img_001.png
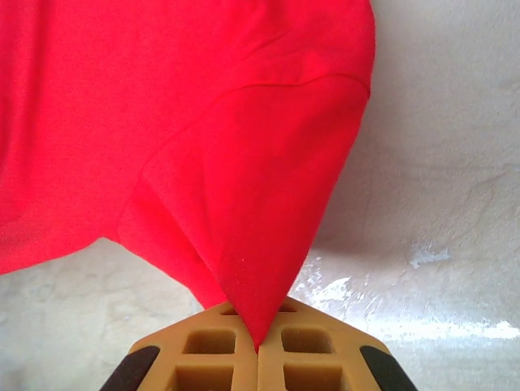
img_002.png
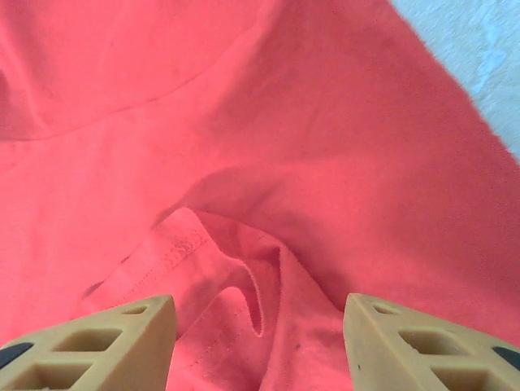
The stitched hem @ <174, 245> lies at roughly 15.1 cm from the camera.
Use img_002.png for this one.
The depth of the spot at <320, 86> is 12.0 cm.
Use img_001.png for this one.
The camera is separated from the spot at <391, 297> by 18.6 cm.
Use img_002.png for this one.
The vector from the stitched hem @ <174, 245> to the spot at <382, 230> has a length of 9.2 cm.
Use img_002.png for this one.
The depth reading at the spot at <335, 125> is 11.9 cm.
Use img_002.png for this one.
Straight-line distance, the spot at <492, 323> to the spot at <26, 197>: 25.3 cm.
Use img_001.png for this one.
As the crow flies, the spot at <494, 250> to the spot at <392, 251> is 4.9 cm.
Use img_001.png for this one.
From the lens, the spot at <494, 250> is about 15.9 cm away.
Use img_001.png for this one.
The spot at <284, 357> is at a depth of 6.2 cm.
